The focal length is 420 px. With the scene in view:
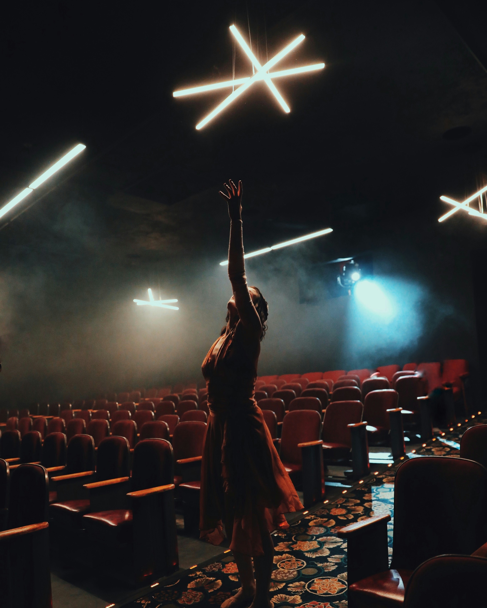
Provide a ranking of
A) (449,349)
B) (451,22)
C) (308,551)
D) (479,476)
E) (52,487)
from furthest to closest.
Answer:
(449,349) > (451,22) > (52,487) > (308,551) > (479,476)

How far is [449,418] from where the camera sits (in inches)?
222

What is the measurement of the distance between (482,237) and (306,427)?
6.68 m

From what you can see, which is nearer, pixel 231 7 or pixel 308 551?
pixel 308 551

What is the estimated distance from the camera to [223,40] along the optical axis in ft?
13.7

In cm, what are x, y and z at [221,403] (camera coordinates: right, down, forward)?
(-9, 43, 182)

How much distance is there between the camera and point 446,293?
8805 millimetres

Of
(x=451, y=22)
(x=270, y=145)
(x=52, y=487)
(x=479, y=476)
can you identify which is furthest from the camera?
(x=270, y=145)

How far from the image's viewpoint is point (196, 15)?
390 centimetres

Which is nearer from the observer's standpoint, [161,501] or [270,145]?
[161,501]

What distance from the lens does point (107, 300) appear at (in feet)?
40.8

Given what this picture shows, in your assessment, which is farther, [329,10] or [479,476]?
[329,10]

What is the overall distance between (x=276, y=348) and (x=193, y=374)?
324 cm

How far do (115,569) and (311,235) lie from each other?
7691mm

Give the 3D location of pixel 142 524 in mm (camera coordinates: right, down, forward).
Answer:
(-571, 1255, 2383)

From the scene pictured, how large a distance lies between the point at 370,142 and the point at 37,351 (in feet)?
30.8

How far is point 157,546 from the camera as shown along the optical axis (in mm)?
2396

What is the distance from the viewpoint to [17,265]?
418 inches

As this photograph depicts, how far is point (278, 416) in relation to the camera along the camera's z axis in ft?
15.2

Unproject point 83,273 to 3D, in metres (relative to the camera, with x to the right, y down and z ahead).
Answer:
(-4.56, -0.88, 12.00)

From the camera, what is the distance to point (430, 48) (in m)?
4.65

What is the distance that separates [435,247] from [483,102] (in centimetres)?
376

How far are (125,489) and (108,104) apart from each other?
429cm
